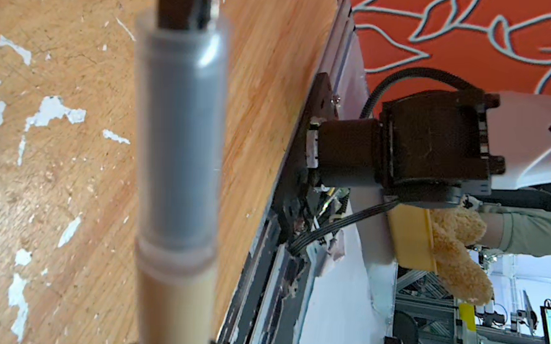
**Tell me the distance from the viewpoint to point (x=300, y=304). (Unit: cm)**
Roughly 42cm from the viewpoint.

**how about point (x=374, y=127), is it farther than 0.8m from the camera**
no

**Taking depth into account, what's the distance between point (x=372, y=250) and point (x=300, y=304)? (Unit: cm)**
Estimated: 34cm.

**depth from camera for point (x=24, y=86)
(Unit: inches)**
It's roughly 5in from the lens.

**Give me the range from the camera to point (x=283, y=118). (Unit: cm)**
Point (x=283, y=118) sits about 39cm away.

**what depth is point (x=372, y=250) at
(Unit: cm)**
That's 74cm.

